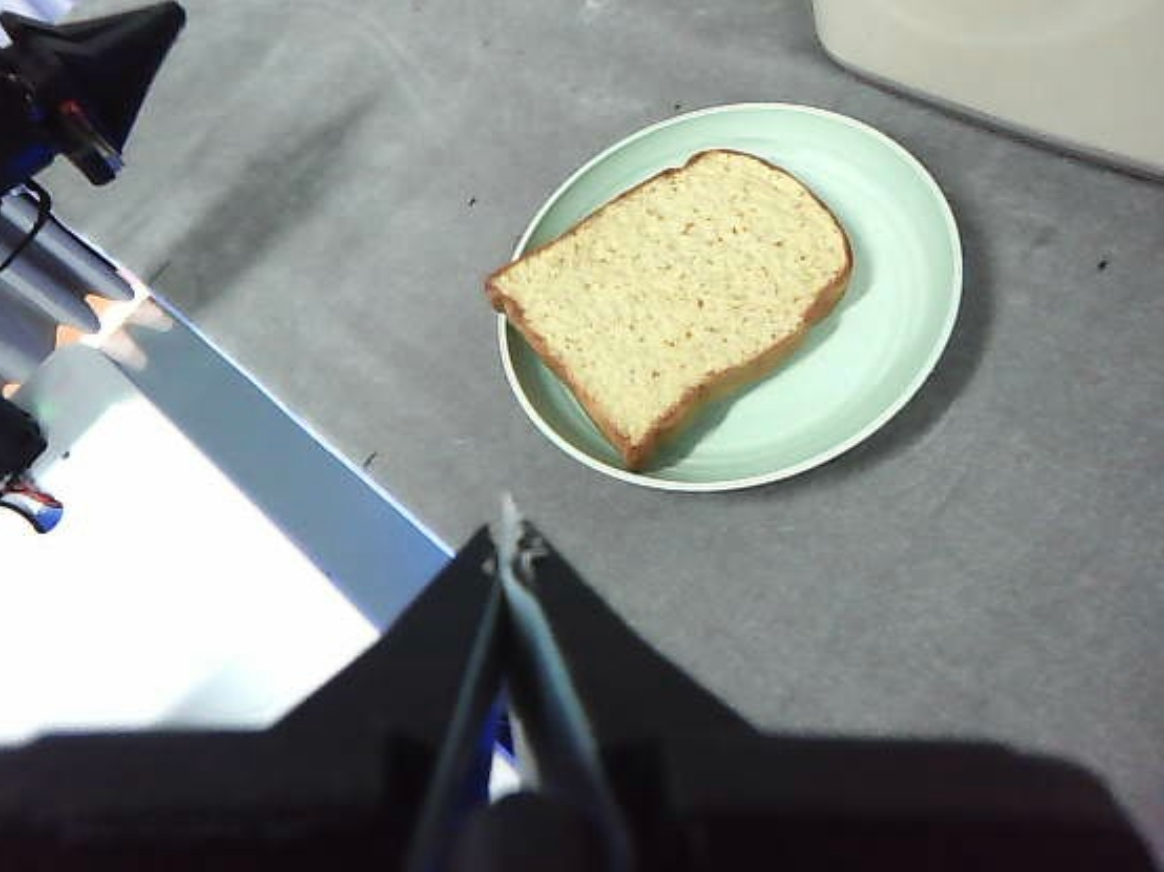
What would you say the width of the bread is? Answer in metres. Answer in JSON.
=> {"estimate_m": 0.138}
How far would I have to move to get from the bread at (690, 284) to the round pale mint-green plate at (862, 362) in a straight line? Answer in metres. Answer in JSON.
=> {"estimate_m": 0.077}
